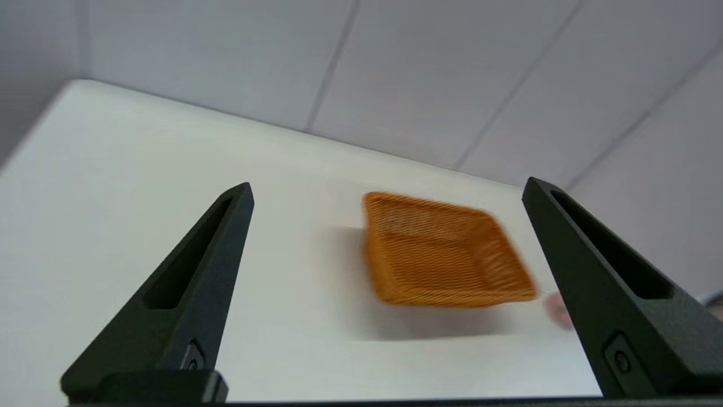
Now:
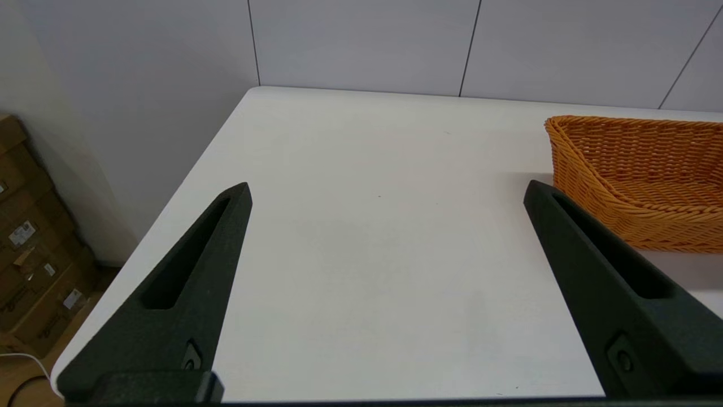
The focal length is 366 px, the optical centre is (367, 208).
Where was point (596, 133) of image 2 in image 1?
[400, 208]
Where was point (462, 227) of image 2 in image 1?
[282, 283]
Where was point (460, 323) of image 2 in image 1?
[264, 379]
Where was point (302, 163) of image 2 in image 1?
[131, 200]
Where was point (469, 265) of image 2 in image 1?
[281, 322]
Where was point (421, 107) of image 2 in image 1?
[268, 140]
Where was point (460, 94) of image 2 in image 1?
[307, 129]
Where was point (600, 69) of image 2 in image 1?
[421, 134]
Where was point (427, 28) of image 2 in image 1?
[283, 70]
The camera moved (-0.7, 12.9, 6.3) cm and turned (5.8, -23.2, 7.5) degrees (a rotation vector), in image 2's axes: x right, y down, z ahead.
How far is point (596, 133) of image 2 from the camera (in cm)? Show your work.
Match in image 1: (400, 208)
Lens distortion: small
Without the rotation = (400, 208) rotated by (-5.8, 23.2, -7.5) degrees = (567, 232)
Disparity in y = 232 - 133 = 99 px
Pixels from centre = 232 - 208 = 24 px
Depth = (focal length · move down - pixels from centre · move ahead) / disparity = (366 · 12.9 - 24 · 6.3) / 99 = (4721.4 - 151.2) / 99 = 4570.2 / 99 = 46.2 cm
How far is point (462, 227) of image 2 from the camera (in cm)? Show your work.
Match in image 1: (282, 283)
Lens distortion: small
Without the rotation = (282, 283) rotated by (-5.8, 23.2, -7.5) degrees = (445, 323)
Disparity in y = 323 - 227 = 96 px
Pixels from centre = 323 - 208 = 115 px
Depth = (focal length · move down - pixels from centre · move ahead) / disparity = (366 · 12.9 - 115 · 6.3) / 96 = (4721.4 - 724.5) / 96 = 3996.9 / 96 = 41.6 cm
